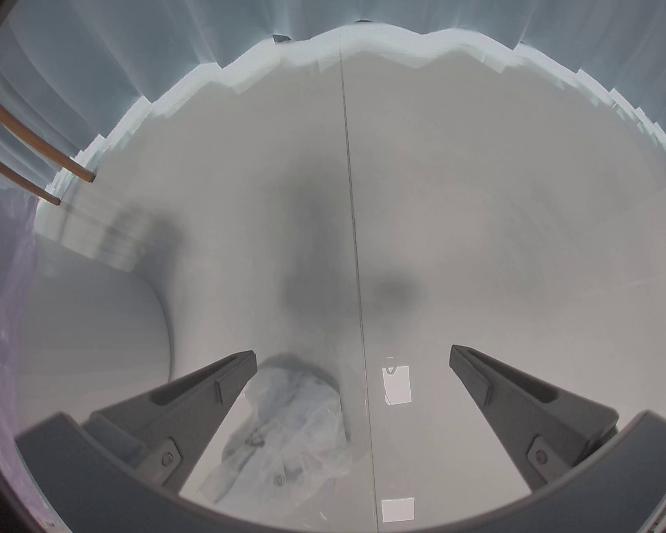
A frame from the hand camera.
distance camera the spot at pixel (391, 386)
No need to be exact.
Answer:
6 inches
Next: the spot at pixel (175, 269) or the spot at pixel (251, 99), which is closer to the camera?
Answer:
the spot at pixel (175, 269)
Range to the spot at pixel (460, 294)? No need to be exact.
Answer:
7 inches
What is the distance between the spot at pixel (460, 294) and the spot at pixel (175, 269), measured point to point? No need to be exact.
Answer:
12 inches
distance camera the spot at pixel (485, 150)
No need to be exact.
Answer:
8 inches
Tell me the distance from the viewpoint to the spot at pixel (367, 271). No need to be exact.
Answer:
7 inches
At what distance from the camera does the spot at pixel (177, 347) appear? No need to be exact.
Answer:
8 inches
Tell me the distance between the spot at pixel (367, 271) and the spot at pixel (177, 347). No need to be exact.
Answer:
9 inches
